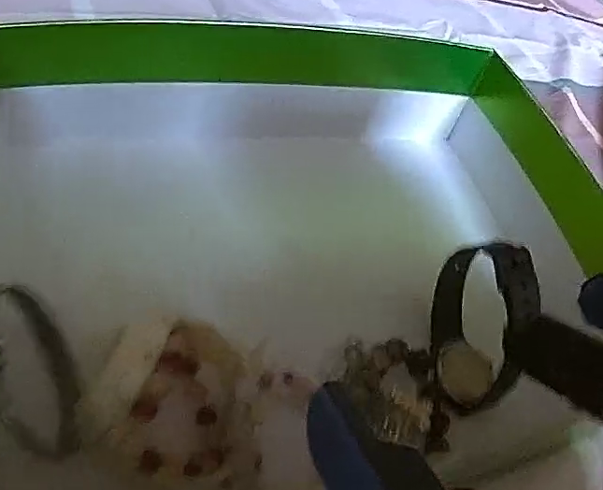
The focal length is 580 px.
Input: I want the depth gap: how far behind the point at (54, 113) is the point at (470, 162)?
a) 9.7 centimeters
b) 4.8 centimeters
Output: a
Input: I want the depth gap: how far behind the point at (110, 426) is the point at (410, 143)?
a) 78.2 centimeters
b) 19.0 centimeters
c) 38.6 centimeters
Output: b
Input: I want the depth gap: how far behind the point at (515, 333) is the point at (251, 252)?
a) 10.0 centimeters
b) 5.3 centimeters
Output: b
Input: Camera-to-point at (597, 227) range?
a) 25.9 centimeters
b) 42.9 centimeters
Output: a
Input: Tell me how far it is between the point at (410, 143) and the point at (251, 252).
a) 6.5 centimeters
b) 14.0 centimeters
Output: b
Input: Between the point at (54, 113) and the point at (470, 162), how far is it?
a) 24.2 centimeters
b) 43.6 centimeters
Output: a
